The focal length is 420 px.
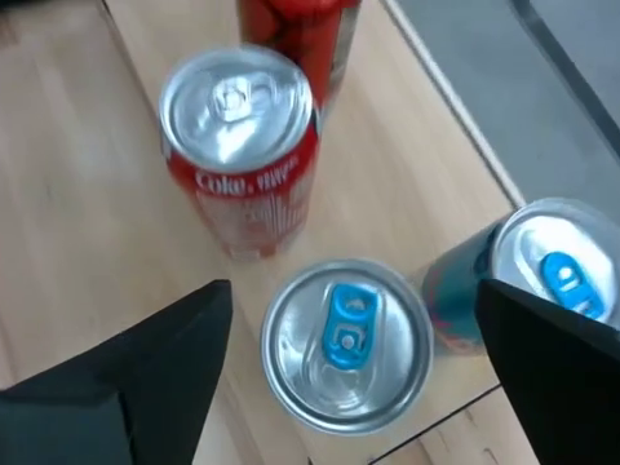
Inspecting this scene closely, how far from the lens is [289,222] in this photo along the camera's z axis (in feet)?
0.70

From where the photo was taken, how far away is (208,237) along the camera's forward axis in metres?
0.31

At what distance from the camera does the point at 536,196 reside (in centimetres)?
128.1

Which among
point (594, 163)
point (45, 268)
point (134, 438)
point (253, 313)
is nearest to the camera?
point (134, 438)

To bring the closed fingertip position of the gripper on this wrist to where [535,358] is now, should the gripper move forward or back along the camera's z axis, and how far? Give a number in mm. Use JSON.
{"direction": "back", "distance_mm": 28}

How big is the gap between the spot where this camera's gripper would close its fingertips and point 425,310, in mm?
33

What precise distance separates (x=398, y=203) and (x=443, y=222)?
0.03 meters

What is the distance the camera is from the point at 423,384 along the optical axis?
0.415 feet

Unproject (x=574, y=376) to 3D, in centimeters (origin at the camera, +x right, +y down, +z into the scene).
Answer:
(4.6, 2.5, 7.1)

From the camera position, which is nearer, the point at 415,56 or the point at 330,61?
the point at 330,61

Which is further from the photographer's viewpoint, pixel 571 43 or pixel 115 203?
pixel 571 43

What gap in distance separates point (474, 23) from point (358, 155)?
4.817 feet

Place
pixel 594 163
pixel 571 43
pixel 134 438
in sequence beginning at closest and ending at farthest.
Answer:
1. pixel 134 438
2. pixel 594 163
3. pixel 571 43

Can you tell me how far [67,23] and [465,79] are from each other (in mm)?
1310

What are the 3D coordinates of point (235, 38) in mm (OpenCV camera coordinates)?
(-55, -144, 311)

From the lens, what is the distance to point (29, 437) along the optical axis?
4.3 cm

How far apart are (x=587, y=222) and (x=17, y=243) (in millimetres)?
343

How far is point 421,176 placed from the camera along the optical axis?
292 mm

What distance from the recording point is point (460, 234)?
0.28 meters

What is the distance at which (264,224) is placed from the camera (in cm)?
19.2

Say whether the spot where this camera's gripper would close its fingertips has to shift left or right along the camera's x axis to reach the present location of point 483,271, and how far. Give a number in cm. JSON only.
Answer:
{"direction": "right", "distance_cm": 4.5}

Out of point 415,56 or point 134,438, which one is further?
point 415,56

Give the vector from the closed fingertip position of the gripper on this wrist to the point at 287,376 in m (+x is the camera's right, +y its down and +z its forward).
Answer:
(-0.021, 0.026, 0.018)

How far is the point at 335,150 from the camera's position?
0.959 ft

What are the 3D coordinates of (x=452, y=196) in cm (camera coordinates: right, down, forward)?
(9.9, -2.5, 28.9)

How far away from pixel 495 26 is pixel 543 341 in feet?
5.59

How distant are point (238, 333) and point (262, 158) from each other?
176 mm
